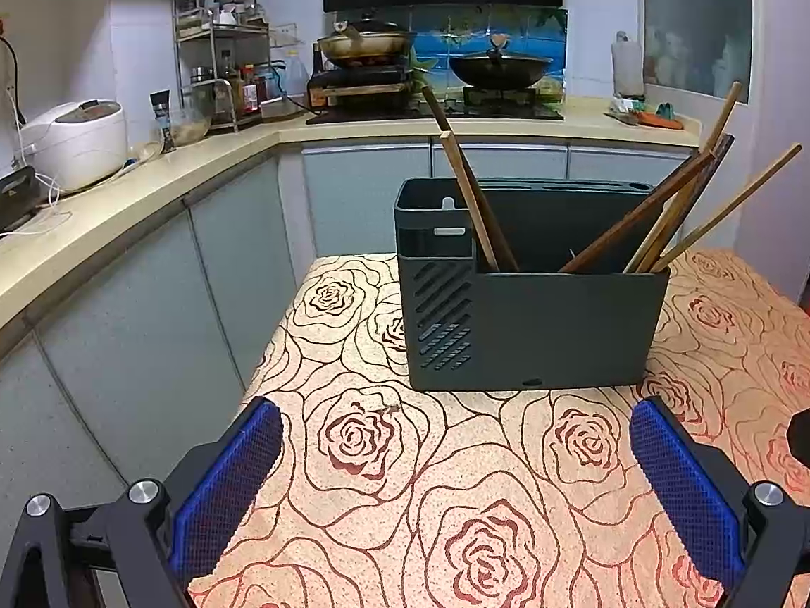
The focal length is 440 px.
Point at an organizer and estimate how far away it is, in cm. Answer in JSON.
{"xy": [479, 327], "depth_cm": 33.0}
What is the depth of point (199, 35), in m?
1.018
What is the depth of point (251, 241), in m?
1.016
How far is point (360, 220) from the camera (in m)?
1.218
